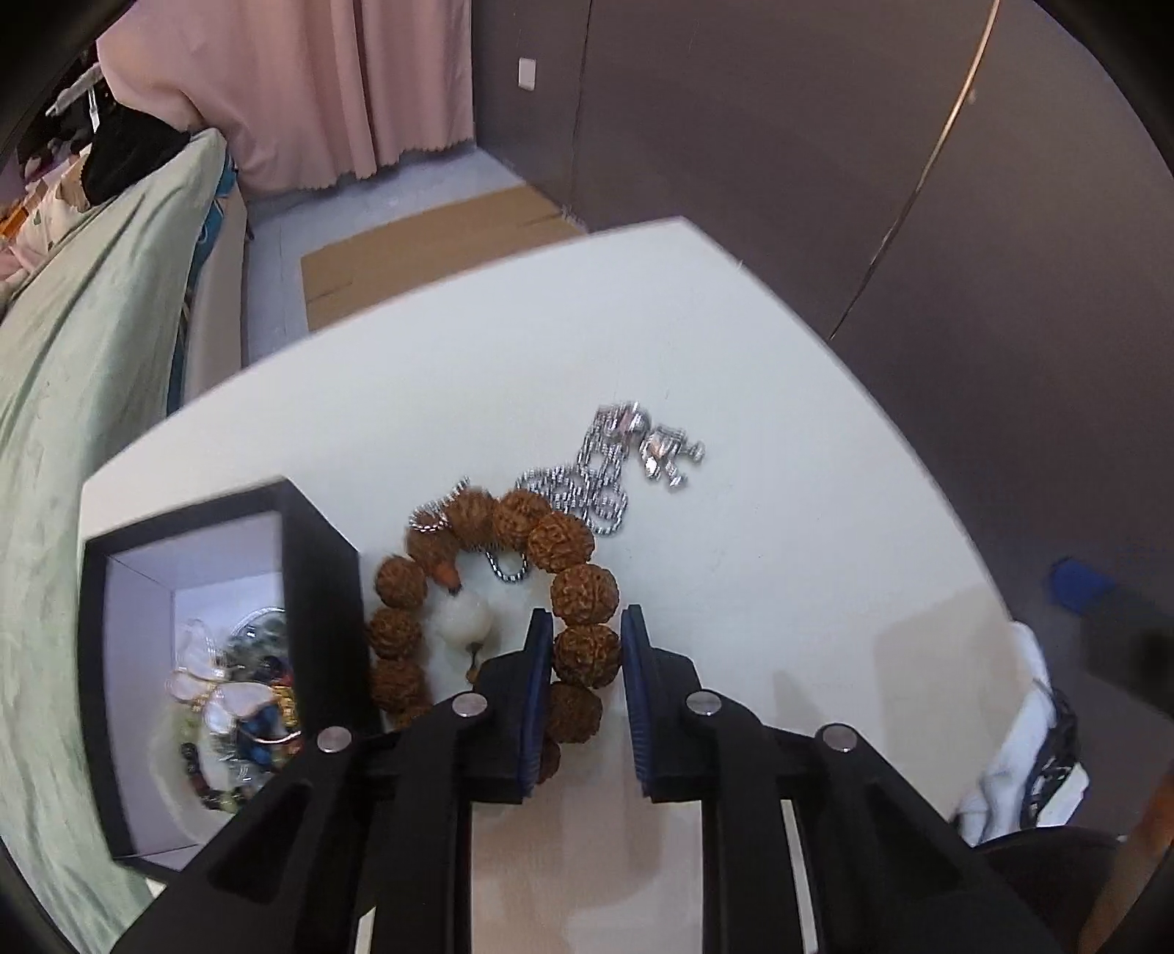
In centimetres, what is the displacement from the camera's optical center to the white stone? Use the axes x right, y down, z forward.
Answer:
(-3.8, 3.7, 13.4)
